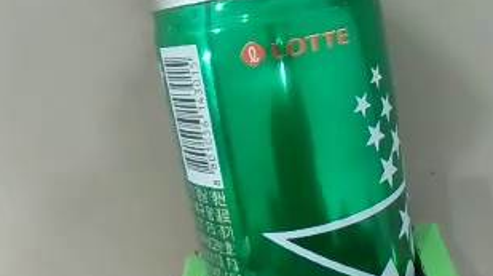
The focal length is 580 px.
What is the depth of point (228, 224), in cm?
11.8
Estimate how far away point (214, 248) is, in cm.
12.0
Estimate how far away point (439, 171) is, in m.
0.167
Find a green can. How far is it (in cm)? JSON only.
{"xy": [276, 74], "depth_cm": 11.2}
